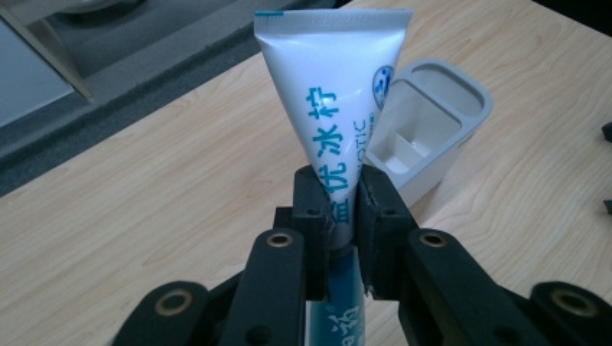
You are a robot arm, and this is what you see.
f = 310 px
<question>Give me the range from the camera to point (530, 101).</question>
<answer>379 millimeters</answer>
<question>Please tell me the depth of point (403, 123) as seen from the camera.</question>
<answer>307 millimeters</answer>
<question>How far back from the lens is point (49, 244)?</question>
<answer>333 millimeters</answer>
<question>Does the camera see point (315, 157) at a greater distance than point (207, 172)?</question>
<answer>no</answer>
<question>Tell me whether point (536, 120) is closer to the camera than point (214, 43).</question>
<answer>yes</answer>
